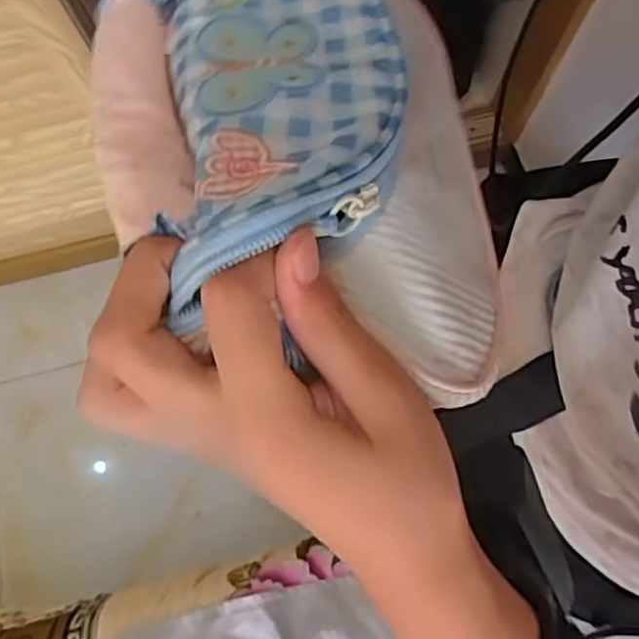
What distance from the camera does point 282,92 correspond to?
0.664 feet

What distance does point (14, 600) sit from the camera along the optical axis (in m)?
1.312

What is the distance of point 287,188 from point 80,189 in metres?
0.964

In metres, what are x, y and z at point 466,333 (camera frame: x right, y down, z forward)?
(0.045, 0.002, 0.216)

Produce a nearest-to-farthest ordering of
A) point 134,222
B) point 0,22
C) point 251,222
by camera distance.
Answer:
1. point 251,222
2. point 134,222
3. point 0,22

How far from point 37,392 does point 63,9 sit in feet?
2.796

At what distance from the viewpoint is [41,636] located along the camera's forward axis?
83.3 centimetres

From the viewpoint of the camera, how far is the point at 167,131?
236mm

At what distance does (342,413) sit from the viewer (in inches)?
7.56

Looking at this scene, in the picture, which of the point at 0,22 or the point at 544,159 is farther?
the point at 544,159

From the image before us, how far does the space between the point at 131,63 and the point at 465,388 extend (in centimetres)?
16.2

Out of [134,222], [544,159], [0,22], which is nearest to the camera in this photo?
[134,222]

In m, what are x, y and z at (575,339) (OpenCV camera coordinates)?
(0.127, 0.005, 0.351)

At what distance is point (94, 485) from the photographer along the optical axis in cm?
138.2

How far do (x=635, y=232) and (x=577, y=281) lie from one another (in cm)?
6.1

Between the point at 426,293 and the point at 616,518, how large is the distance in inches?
9.65

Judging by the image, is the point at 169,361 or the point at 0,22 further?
the point at 0,22

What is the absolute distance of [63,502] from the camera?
4.461 ft

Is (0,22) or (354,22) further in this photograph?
(0,22)

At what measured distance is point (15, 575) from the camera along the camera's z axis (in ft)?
4.307

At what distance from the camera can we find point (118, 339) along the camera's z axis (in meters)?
0.173

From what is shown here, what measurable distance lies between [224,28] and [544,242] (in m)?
0.275

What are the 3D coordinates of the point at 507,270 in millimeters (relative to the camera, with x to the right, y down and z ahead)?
(126, -38, 464)
